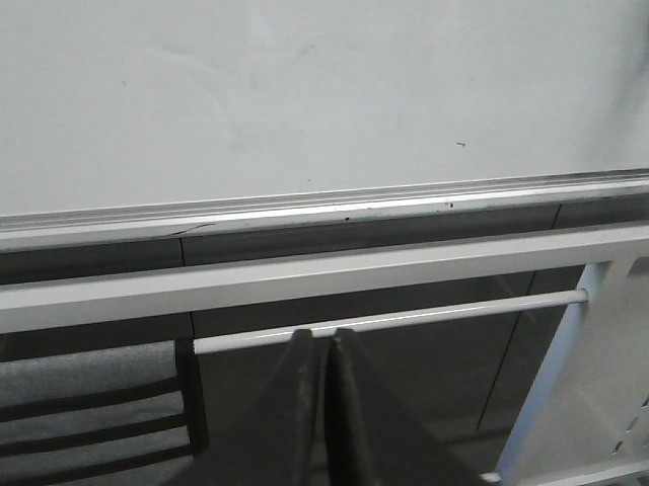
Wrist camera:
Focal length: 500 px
- What's the camera's distance to the spot at pixel (268,374)? Answer in centimetres. Answer in JSON.
- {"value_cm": 37.2}
- Which has the larger distance to the camera, the spot at pixel (152,86) or the spot at pixel (620,235)? Answer in JSON.
- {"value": "spot at pixel (620,235)"}
- Which has the lower depth value, the spot at pixel (344,295) or the spot at pixel (335,133)? Answer in JSON.
- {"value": "spot at pixel (335,133)"}
- i need the depth for the spot at pixel (222,281)
Answer in centimetres. Answer in JSON.
- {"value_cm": 29.3}
- What's the as-the-crow-flies distance from the spot at pixel (152,86) to the spot at pixel (620,235)? Answer in centimetres. Answer in JSON.
- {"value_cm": 31.7}
- how far the spot at pixel (268,374) from the spot at pixel (222,281)
Answer in centimetres. Answer in JSON.
- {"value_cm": 11.2}
